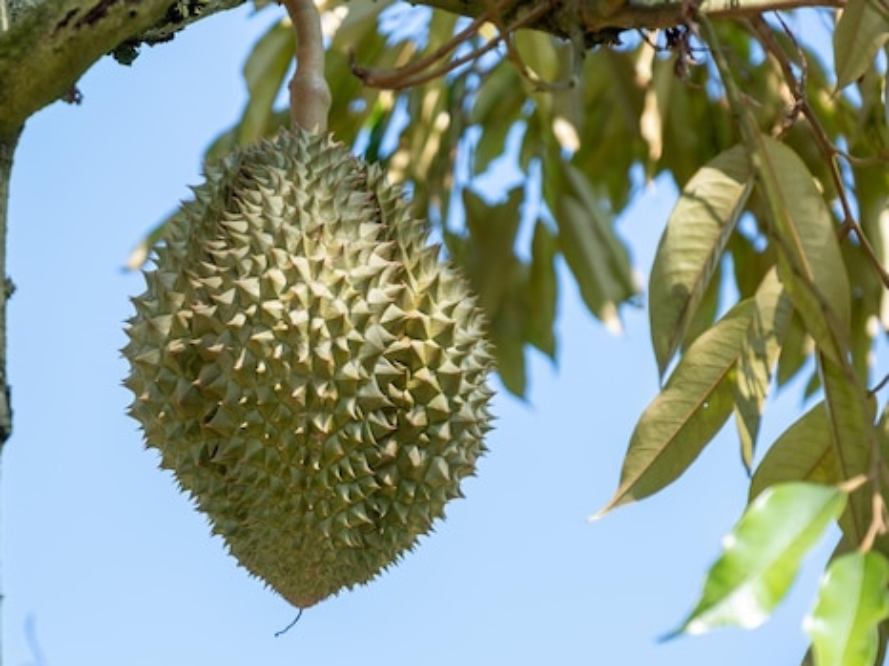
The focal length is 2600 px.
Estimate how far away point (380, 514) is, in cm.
143.9
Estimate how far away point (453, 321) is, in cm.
144.9
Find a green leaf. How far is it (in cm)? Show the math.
Pixel: (695, 247)
Edge pixels: (657, 369), (737, 145)
Size in pixels = √((737 − 657)² + (369 − 145)²) = 238 px
Physical size ≈ 12.5 cm
Distance = focal length × physical size ÷ size in pixels = 2600 × 12.5 ÷ 238 = 136.6 cm
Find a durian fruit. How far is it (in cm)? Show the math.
Pixel: (308, 365)
Edge pixels: (269, 140), (350, 586)
Size in pixels = √((350 − 269)² + (586 − 140)²) = 453 px
Physical size ≈ 25.0 cm
Distance = focal length × physical size ÷ size in pixels = 2600 × 25.0 ÷ 453 = 143.5 cm
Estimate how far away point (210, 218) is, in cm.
148.5
